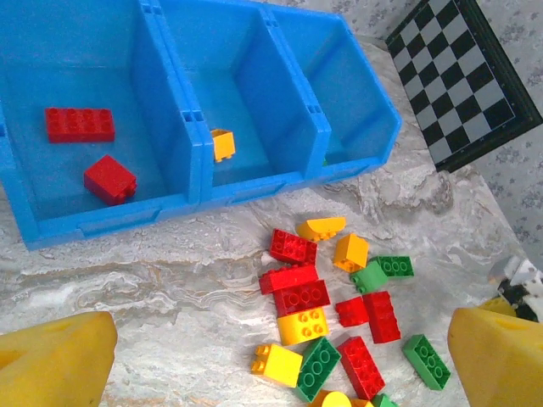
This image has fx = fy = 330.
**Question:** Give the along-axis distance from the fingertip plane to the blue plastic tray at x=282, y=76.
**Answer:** About 38.2 centimetres.

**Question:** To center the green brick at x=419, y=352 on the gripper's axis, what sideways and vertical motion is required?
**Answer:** 18.6 centimetres to the right, 29.4 centimetres down.

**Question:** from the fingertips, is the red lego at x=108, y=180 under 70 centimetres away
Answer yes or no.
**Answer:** Yes.

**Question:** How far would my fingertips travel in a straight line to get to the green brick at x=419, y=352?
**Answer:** About 42.5 centimetres.

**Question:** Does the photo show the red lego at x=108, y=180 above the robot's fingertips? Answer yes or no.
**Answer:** Yes.

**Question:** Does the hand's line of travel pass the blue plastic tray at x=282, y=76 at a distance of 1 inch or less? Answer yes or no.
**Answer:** No.

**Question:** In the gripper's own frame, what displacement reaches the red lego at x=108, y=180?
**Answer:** 17.2 centimetres to the left, 5.0 centimetres down, 24.0 centimetres forward.

